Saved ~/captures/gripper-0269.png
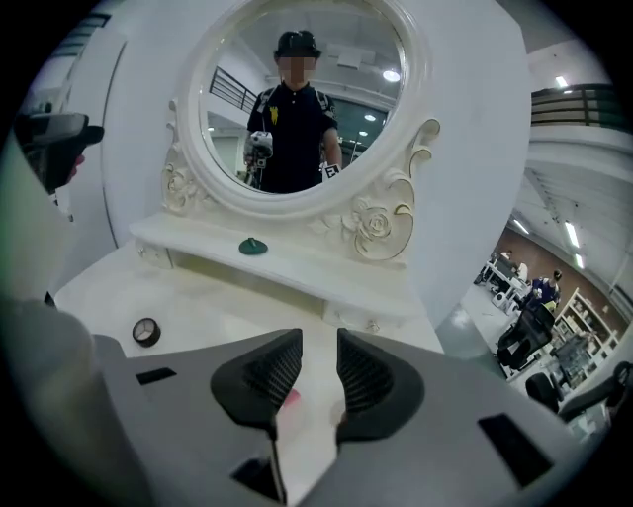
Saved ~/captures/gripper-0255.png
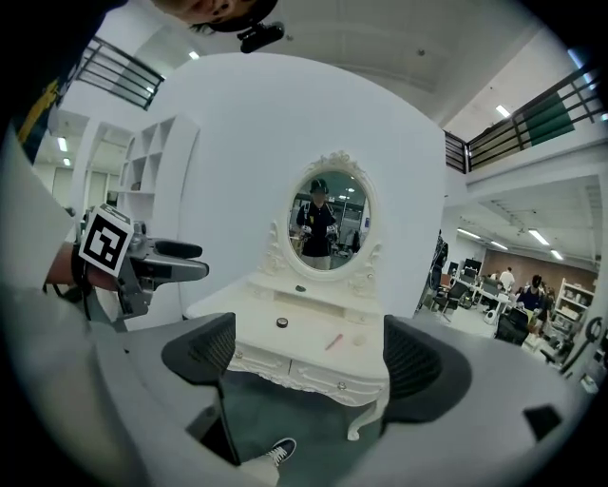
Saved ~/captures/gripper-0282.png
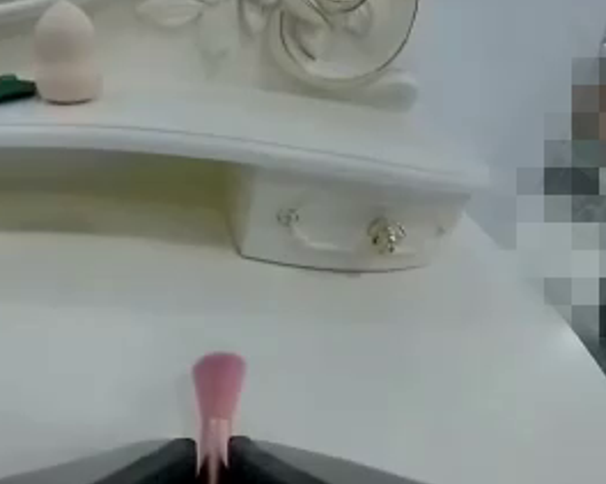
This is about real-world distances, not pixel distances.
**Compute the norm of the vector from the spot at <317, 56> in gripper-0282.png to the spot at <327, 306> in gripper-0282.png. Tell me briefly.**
I'd say 19.9 cm.

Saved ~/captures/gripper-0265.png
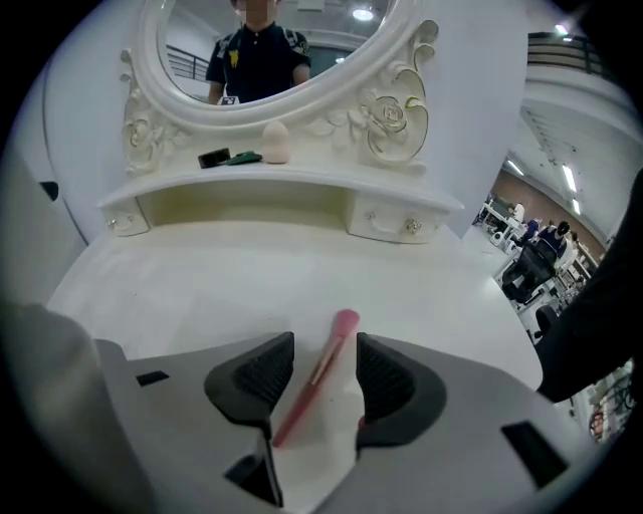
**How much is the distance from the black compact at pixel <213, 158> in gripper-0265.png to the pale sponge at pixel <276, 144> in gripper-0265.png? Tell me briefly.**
I get 9.7 cm.

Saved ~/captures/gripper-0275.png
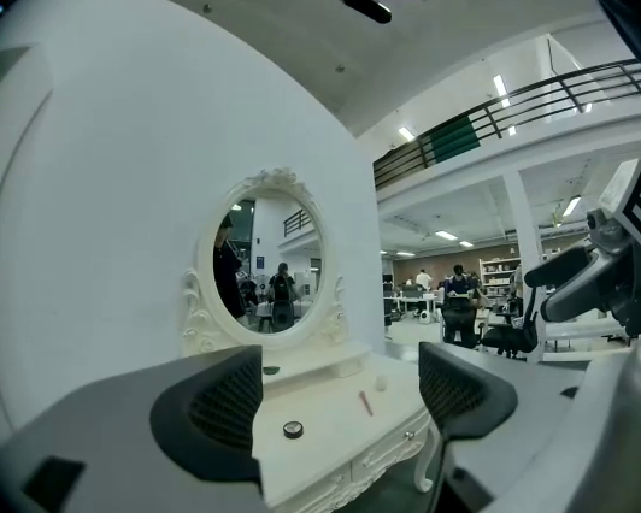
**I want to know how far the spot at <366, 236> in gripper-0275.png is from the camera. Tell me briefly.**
Maybe 112.8 cm.

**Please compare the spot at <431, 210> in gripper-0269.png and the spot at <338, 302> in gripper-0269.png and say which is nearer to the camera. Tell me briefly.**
The spot at <338, 302> in gripper-0269.png is closest.

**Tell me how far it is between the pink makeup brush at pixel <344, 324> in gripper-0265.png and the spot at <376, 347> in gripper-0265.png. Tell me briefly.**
Straight line: 5.1 cm.

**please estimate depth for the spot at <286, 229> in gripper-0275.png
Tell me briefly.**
Maybe 81.4 cm.

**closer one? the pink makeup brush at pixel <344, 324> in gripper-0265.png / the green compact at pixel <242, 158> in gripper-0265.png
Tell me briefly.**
The pink makeup brush is nearer the lens.

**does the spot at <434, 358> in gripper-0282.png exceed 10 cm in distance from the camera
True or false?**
True.

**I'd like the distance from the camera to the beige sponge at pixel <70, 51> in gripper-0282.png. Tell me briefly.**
About 15.0 cm.

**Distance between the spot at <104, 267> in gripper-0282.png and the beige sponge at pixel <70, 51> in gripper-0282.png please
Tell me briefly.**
Somewhere around 13.2 cm.

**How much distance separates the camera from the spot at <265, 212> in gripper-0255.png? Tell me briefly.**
That's 84.9 cm.

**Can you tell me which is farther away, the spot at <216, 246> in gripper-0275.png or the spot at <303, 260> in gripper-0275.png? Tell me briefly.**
The spot at <303, 260> in gripper-0275.png is further.

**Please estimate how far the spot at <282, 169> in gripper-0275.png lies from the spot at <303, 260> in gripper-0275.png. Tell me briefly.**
I get 43.2 cm.

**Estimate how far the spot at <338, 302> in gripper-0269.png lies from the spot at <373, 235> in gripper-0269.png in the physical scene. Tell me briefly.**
Looks like 14.3 cm.

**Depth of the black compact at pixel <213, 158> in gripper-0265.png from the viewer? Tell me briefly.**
That's 16.3 cm.

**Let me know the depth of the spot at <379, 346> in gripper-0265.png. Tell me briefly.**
The depth is 7.6 cm.

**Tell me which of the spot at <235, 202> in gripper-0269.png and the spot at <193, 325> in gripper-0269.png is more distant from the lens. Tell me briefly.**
The spot at <235, 202> in gripper-0269.png is further away.

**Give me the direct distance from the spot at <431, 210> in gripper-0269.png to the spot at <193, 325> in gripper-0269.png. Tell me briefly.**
I'd say 50.9 cm.

